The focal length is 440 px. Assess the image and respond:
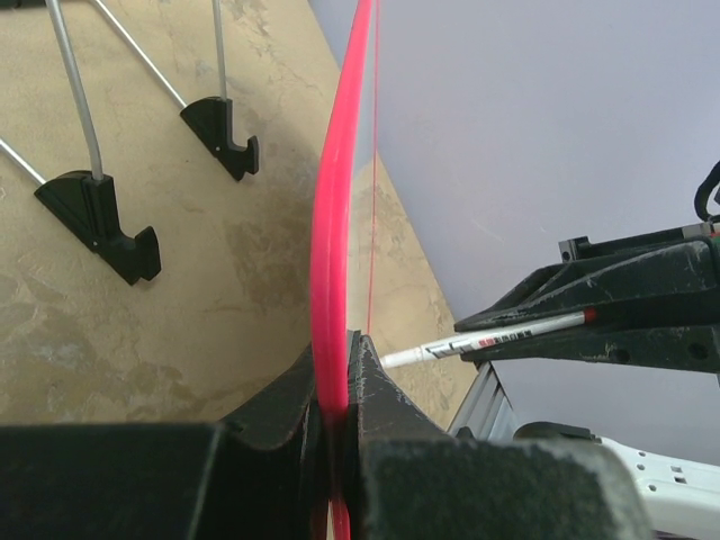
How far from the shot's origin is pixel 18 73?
260 mm

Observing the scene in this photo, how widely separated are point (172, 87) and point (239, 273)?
0.548 feet

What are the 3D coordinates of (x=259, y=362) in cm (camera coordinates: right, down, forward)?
(-8.1, 6.7, 32.9)

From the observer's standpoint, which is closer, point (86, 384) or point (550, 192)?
point (86, 384)

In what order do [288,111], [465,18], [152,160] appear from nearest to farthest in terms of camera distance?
1. [152,160]
2. [288,111]
3. [465,18]

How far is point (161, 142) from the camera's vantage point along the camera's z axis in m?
0.332

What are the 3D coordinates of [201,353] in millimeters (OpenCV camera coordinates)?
(-110, 53, 291)

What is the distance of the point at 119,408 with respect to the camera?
0.772ft

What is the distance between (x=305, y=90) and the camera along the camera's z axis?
22.33 inches

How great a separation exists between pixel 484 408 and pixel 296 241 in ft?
1.296

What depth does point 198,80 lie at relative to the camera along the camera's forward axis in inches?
15.50

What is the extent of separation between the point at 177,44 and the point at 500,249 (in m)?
0.502

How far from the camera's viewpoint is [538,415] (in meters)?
0.718

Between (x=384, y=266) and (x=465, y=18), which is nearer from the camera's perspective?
(x=384, y=266)

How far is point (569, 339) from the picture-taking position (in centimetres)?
22.8

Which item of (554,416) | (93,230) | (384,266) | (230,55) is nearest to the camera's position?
(93,230)

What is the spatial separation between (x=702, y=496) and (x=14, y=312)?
50.4 centimetres

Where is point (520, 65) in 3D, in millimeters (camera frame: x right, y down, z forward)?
(213, -290, 607)

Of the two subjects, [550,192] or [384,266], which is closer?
[384,266]

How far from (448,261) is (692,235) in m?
0.509

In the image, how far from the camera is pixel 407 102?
0.688 m

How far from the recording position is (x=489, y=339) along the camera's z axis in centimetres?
24.2

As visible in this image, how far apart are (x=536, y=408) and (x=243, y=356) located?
0.566 meters
